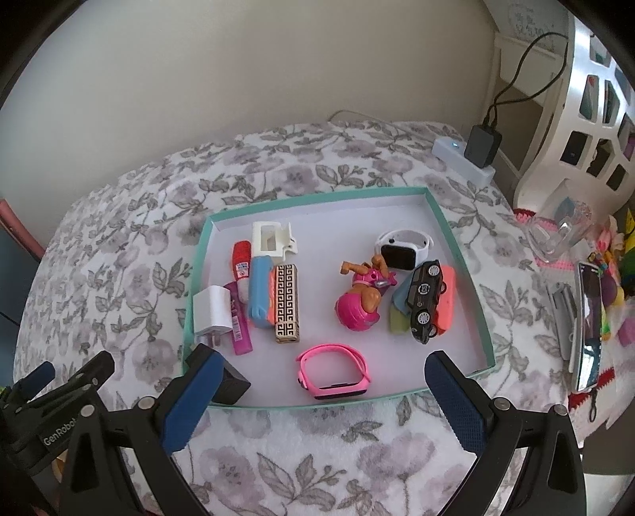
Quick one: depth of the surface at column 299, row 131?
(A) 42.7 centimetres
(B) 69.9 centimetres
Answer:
A
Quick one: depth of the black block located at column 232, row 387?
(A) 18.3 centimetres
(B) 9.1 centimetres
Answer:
A
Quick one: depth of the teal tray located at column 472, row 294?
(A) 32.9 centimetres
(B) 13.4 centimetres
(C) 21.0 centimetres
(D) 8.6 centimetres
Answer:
C
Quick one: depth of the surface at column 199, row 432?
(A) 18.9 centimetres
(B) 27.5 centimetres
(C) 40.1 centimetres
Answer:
A
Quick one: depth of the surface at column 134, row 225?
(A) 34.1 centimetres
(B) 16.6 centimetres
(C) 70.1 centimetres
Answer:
A
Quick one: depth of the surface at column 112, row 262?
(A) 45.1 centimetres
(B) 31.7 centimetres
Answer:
B
